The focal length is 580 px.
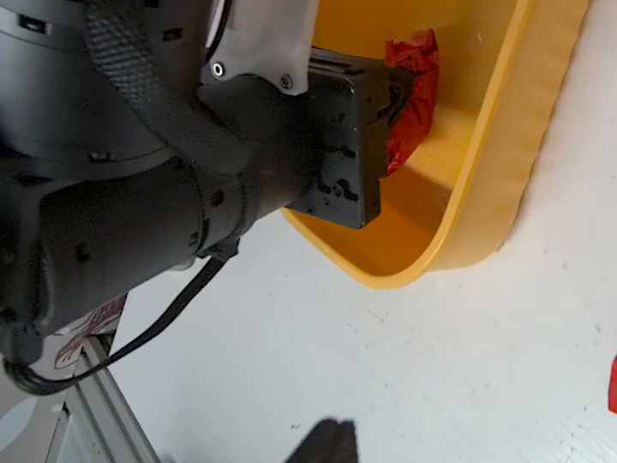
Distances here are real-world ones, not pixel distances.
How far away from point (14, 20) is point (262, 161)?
0.10 meters

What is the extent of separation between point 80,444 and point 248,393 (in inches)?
12.05

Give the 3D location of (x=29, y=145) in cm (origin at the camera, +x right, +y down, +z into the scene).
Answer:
(-6.7, -2.3, 18.0)

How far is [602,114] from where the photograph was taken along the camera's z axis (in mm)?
258

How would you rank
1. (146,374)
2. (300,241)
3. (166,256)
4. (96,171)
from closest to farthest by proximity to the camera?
(96,171), (166,256), (300,241), (146,374)

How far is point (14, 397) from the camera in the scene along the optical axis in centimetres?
77.0

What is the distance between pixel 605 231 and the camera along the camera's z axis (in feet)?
0.84

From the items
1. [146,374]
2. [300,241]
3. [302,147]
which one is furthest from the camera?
[146,374]

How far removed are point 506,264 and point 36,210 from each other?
0.21 m

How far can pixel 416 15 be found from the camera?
375 mm

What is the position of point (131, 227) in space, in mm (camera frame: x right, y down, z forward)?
(-50, -3, 210)

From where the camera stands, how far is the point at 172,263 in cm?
22.8

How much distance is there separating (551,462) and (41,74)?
25.2 centimetres

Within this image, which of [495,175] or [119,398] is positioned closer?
[495,175]

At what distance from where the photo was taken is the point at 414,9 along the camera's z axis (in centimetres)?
37.4

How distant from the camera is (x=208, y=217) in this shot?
22.9cm

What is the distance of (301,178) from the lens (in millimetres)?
263

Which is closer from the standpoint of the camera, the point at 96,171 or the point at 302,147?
the point at 96,171

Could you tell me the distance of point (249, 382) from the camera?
50.0 centimetres

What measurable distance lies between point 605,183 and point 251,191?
6.33 inches

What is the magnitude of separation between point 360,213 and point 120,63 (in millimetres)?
126

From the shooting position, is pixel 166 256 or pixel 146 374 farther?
pixel 146 374

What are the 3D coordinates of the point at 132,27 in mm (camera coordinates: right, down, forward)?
(-41, -48, 159)
